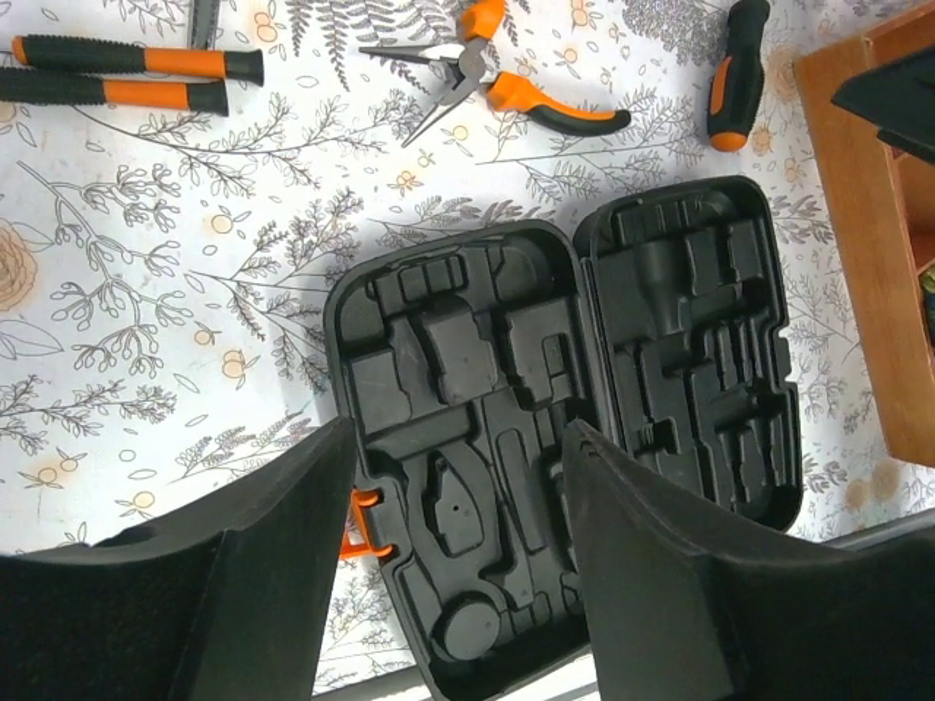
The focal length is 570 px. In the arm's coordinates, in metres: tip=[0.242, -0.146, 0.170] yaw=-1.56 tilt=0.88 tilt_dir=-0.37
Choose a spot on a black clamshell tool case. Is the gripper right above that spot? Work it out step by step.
Black clamshell tool case: pixel (475, 342)
Spot straight below the gripper: (351, 378)
Gap right in the image ≈ 0.066 m
Gap up in the image ≈ 0.014 m
Image right, in the arm's axes = (cos(yaw), sin(yaw)) = (cos(-1.56), sin(-1.56)) = (0.011, -1.000)
Image up, in the arm's axes = (-sin(yaw), cos(yaw)) = (1.000, 0.011)
Move = gap right * image right + gap up * image up = 0.066 * (0.011, -1.000) + 0.014 * (1.000, 0.011) = (0.015, -0.066) m
Target = tip + move = (0.242, -0.146) + (0.015, -0.066) = (0.257, -0.212) m
Distance to move = sqrt(0.015^2 + (-0.066)^2) = 0.068 m
Lined up (within 0.02 m)? 0.068 >= 0.02, so no
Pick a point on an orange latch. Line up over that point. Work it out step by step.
Orange latch: pixel (352, 551)
Spot straight below the gripper: (351, 378)
Gap right in the image ≈ 0.004 m
Gap up in the image ≈ -0.092 m
Image right, in the arm's axes = (cos(yaw), sin(yaw)) = (cos(-1.56), sin(-1.56)) = (0.011, -1.000)
Image up, in the arm's axes = (-sin(yaw), cos(yaw)) = (1.000, 0.011)
Move = gap right * image right + gap up * image up = 0.004 * (0.011, -1.000) + (-0.092) * (1.000, 0.011) = (-0.092, -0.005) m
Target = tip + move = (0.242, -0.146) + (-0.092, -0.005) = (0.150, -0.151) m
Distance to move = sqrt((-0.092)^2 + (-0.005)^2) = 0.092 m
Already lined up (within 0.02 m)? 0.092 >= 0.02, so no
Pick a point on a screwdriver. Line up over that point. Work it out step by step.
Screwdriver: pixel (732, 105)
Spot straight below the gripper: (351, 378)
Gap right in the image ≈ 0.244 m
Gap up in the image ≈ 0.160 m
Image right, in the arm's axes = (cos(yaw), sin(yaw)) = (cos(-1.56), sin(-1.56)) = (0.011, -1.000)
Image up, in the arm's axes = (-sin(yaw), cos(yaw)) = (1.000, 0.011)
Move = gap right * image right + gap up * image up = 0.244 * (0.011, -1.000) + 0.160 * (1.000, 0.011) = (0.163, -0.242) m
Target = tip + move = (0.242, -0.146) + (0.163, -0.242) = (0.405, -0.388) m
Distance to move = sqrt(0.163^2 + (-0.242)^2) = 0.292 m
Already lined up (within 0.02 m)? 0.292 >= 0.02, so no
